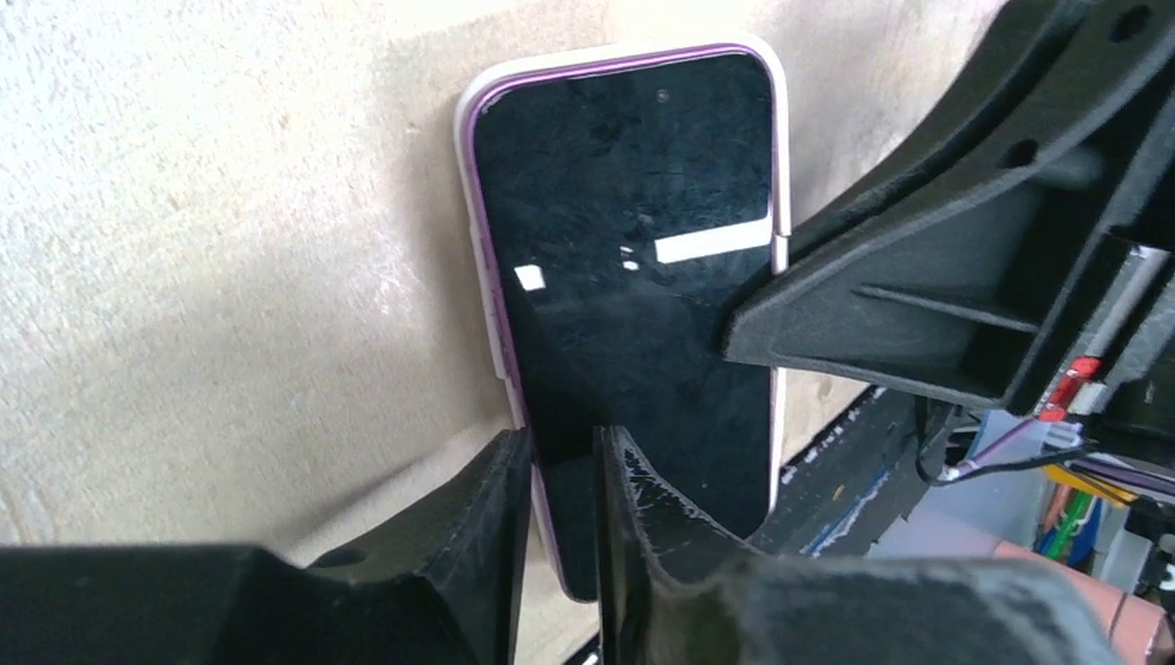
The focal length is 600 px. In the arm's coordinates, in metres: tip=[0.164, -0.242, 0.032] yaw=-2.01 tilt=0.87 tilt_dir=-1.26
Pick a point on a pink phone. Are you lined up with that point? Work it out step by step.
Pink phone: pixel (622, 142)
Where the gripper would land, going straight down: (561, 436)
Error right in the picture ≈ 0.007 m
Error up in the picture ≈ 0.070 m
Picture right, in the arm's axes = (cos(yaw), sin(yaw)) = (cos(-2.01), sin(-2.01)) = (-0.425, -0.905)
Picture up, in the arm's axes = (-sin(yaw), cos(yaw)) = (0.905, -0.425)
Move = error right · picture right + error up · picture up = 0.007 · (-0.425, -0.905) + 0.070 · (0.905, -0.425) = (0.060, -0.036) m
New position = tip + move = (0.164, -0.242) + (0.060, -0.036) = (0.224, -0.278) m
Length of the move = √(0.060² + (-0.036)²) = 0.070 m
Lined up (within 0.02 m)? 0.070 ≥ 0.02, so no
